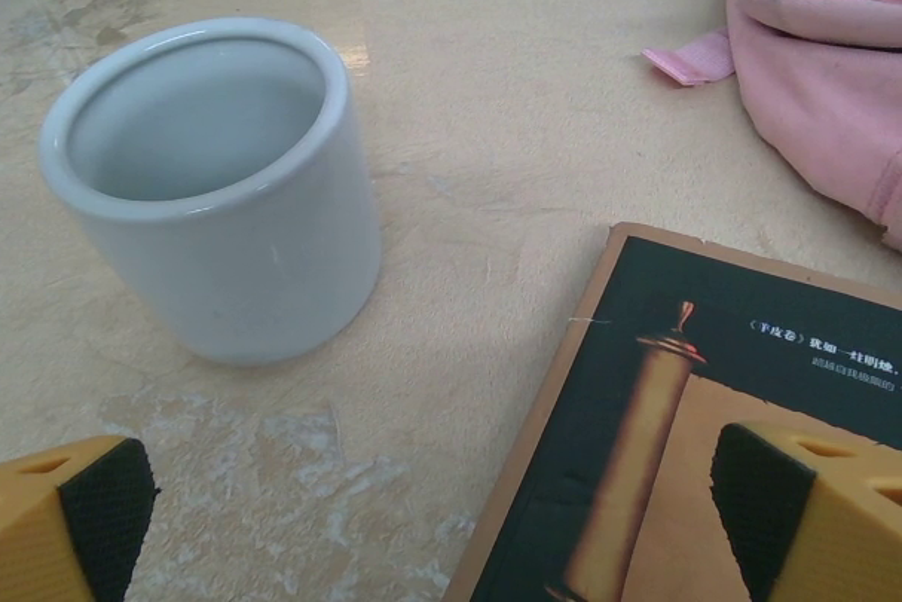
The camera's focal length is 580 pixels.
How far is it, along the gripper's heading, from the fingertips to the book located at <694, 439>? I need it in centimeters. No need to be exact.
Answer:
Depth-wise, along the approach, the book located at <694, 439> lies in front of the fingers by 4 cm.
What's the horizontal offset of the book located at <694, 439> from the tool tip in this view? I need it in centimeters. No need to be exact.
Answer:
The left-right offset of the book located at <694, 439> with respect to the end effector is 6 cm to the right.
